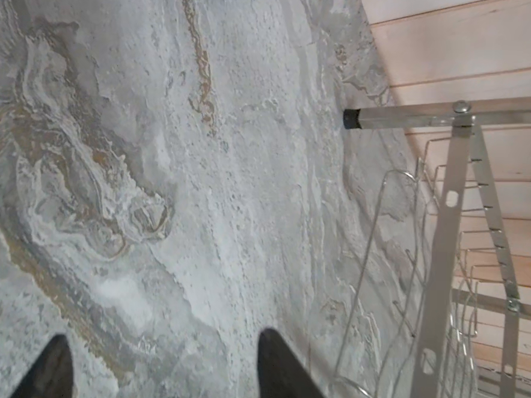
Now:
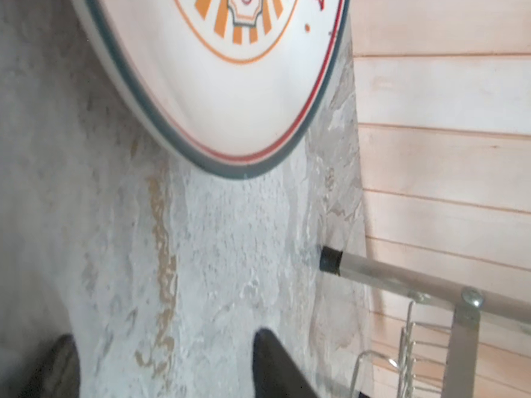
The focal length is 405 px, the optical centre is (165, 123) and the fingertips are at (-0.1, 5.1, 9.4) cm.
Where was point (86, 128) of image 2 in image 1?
out of view
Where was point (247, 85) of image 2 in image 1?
out of view
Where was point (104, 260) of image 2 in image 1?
[161, 33]
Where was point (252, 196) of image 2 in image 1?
[261, 37]
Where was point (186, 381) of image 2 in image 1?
[227, 140]
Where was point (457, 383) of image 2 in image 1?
[456, 170]
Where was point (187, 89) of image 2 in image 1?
out of view
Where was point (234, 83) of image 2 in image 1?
out of view
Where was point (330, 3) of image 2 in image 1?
out of view
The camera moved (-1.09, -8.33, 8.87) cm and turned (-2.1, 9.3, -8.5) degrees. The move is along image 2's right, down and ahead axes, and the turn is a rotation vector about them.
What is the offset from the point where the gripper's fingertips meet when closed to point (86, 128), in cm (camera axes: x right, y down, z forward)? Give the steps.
In image 1: out of view, so can't triangulate
Depth by eye: about 9.5 cm
Right of the camera = (x - centre x) * depth / focal length = (86 - 165) * 9.5 / 405 = -1.9 cm
Down from the camera = (y - centre y) * depth / focal length = (128 - 123) * 9.5 / 405 = 0.1 cm
Offset = (right, down, depth) - fingertips = (-1.9, 0.1, 9.5) - (-0.1, 5.1, 9.4) = (-1.8, -5.0, 0.1) cm
Would closing now pinch that exact spot? no
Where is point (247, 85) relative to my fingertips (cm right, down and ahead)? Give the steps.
In image 1: out of view, so can't triangulate
Depth by eye: about 14.3 cm
Right of the camera = (x - centre x) * depth / focal length = (247 - 165) * 14.3 / 405 = 2.9 cm
Down from the camera = (y - centre y) * depth / focal length = (85 - 123) * 14.3 / 405 = -1.3 cm
Offset = (right, down, depth) - fingertips = (2.9, -1.3, 14.3) - (-0.1, 5.1, 9.4) = (3.0, -6.4, 4.9) cm
Would closing now pinch that exact spot? no
